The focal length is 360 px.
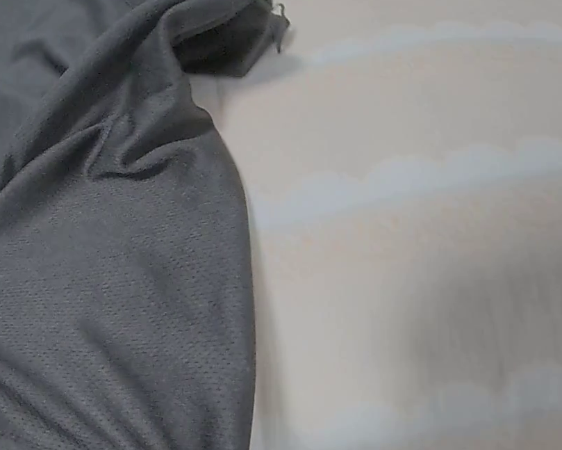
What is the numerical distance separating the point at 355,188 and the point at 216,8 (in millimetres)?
89

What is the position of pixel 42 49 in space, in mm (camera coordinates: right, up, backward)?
(-146, 127, -203)

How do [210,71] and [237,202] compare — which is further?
[210,71]

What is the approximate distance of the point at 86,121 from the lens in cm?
14.3

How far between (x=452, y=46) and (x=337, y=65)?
56 millimetres

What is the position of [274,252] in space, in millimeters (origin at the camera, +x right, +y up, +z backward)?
(-2, -9, -120)

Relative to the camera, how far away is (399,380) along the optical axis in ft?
0.330

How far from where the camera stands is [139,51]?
0.465ft

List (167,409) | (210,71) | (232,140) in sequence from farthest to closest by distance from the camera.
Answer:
(210,71)
(232,140)
(167,409)

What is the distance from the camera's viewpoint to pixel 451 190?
0.418 ft

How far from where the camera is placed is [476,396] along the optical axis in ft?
0.320

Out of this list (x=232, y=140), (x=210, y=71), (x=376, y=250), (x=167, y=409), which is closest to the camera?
(x=167, y=409)

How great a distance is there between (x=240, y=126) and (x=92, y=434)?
0.127m

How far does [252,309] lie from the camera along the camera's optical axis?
109 millimetres

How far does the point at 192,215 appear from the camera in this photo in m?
0.122

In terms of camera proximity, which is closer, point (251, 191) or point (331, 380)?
point (331, 380)

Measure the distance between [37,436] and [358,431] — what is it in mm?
109

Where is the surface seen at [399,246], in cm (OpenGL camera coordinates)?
(3.8, -0.6, -11.9)

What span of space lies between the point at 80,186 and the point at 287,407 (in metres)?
0.117

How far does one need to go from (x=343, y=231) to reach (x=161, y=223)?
0.201ft

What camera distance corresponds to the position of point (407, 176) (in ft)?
0.430

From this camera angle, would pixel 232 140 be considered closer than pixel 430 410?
No

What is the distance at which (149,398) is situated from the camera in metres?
0.093
